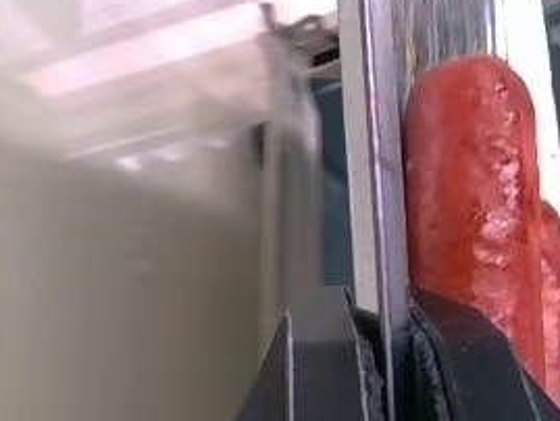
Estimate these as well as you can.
> What's the camera depth reading for the point at (382, 96)? Use a full sentence.
The camera is separated from the point at (382, 96) by 10.5 centimetres.
> what is distance of the point at (392, 115) to the camera
Use a full sentence.
The point at (392, 115) has a depth from the camera of 10.9 centimetres.
> Depth reading at the point at (502, 234)? Use a full sentence.
In this image, the depth of the point at (502, 234) is roughly 10.0 centimetres.
> How far does the camera sit from the point at (423, 288)? Use a full sentence.
The point at (423, 288) lies at roughly 9.8 centimetres from the camera.
> The point at (423, 288) from the point at (456, 301), distance? Use a full sentence.
In the real scene, the point at (423, 288) and the point at (456, 301) are separated by 0.7 centimetres, point to point.
> From where this photo was taken, how far away is the point at (456, 301)? Use a full sentence.
Along the camera's viewing axis, the point at (456, 301) is 9.2 centimetres out.
